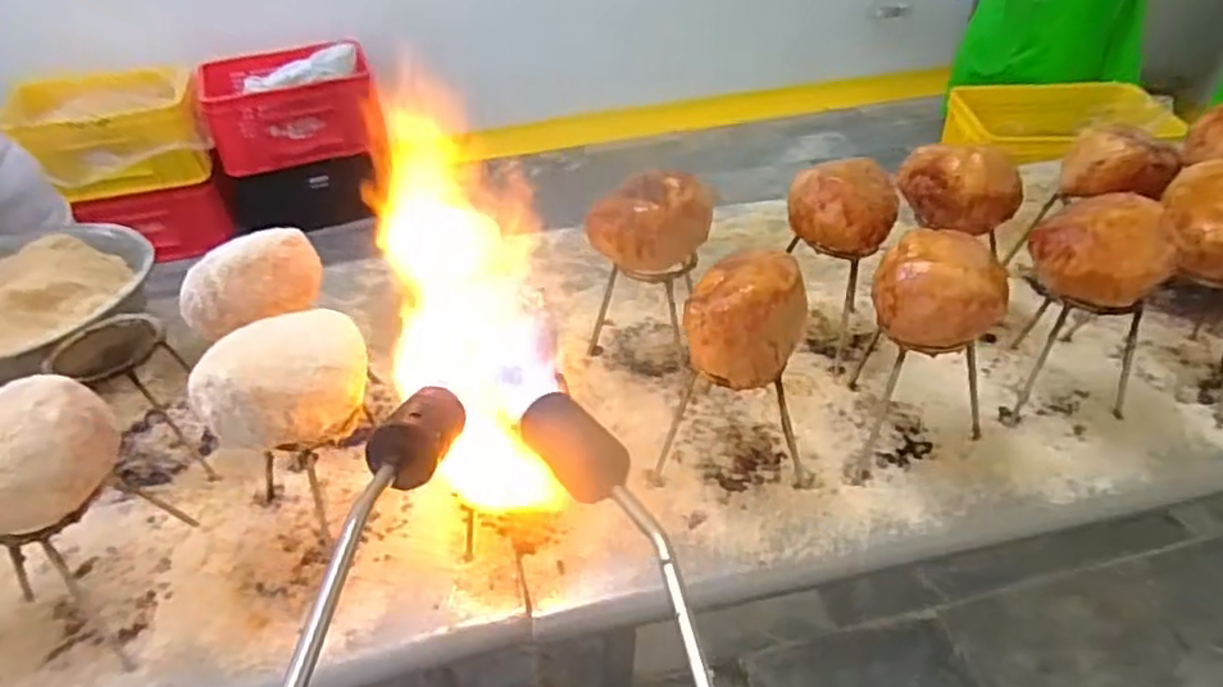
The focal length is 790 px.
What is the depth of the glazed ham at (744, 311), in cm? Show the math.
Edges: (744, 251), (744, 390)
Physical size: about 12.6 cm
Apparent size = 390 - 251 = 139 px
Distance = focal length * physical size / apparent size = 790 * 12.6 / 139 = 71.6 cm
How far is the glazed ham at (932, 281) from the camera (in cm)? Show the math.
Edges: (871, 291), (1009, 291)
Physical size: about 13.0 cm
Apparent size = 1009 - 871 = 138 px
Distance = focal length * physical size / apparent size = 790 * 13.0 / 138 = 74.4 cm
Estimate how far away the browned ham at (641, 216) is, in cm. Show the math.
Edges: (584, 221), (712, 221)
Physical size: about 13.9 cm
Apparent size = 712 - 584 = 128 px
Distance = focal length * physical size / apparent size = 790 * 13.9 / 128 = 85.8 cm
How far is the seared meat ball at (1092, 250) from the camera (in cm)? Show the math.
Edges: (1027, 250), (1174, 250)
Physical size: about 14.8 cm
Apparent size = 1174 - 1027 = 147 px
Distance = focal length * physical size / apparent size = 790 * 14.8 / 147 = 79.5 cm
